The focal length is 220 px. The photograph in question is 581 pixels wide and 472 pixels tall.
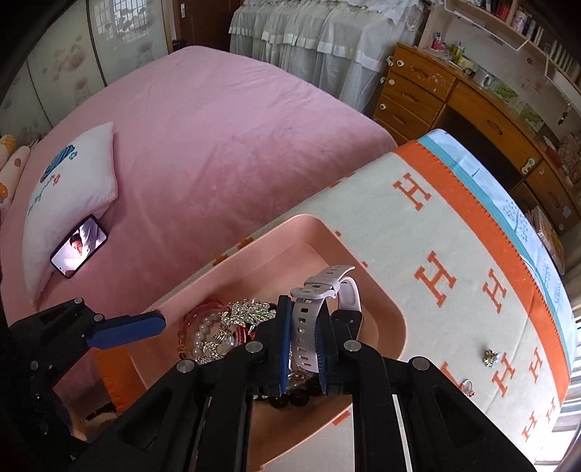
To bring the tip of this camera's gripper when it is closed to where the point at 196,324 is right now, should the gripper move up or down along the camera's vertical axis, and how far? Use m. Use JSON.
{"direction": "down", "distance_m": 0.025}

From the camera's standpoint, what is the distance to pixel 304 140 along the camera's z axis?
1.520 feet

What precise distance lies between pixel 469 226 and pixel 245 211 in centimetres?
36.0

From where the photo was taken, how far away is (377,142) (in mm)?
485

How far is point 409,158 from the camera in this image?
284 mm

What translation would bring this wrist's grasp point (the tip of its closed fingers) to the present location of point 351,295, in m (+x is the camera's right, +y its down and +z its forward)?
(0.032, -0.006, 0.013)

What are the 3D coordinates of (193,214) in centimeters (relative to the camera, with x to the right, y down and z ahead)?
(-19.5, -6.4, 36.5)

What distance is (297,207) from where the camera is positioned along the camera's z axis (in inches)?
9.12

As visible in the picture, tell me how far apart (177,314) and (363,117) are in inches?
24.68

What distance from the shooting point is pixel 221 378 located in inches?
2.40

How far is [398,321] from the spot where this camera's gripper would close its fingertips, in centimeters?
7.2

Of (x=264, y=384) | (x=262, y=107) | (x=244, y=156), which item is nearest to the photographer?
(x=264, y=384)

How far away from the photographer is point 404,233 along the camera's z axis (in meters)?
0.225

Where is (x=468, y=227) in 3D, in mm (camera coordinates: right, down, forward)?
(231, -30, 240)

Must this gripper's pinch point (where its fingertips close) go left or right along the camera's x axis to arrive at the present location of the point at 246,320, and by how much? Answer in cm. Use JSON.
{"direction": "left", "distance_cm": 4.0}

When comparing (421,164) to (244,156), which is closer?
(421,164)

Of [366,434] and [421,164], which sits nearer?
[366,434]

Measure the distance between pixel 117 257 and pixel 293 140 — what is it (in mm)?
449

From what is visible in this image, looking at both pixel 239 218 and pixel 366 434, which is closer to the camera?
pixel 366 434

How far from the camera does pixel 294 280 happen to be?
0.192m

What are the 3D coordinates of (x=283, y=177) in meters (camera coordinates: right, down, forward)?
(-0.035, -0.141, 0.415)

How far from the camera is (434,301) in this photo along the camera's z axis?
19.4 centimetres

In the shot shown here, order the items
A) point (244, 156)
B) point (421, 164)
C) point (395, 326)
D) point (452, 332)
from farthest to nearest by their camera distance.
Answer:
point (244, 156) → point (421, 164) → point (452, 332) → point (395, 326)

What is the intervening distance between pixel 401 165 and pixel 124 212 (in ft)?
1.711

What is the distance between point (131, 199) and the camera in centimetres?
36.9

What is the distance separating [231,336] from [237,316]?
1.6 cm

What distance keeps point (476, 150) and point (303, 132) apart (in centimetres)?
92.4
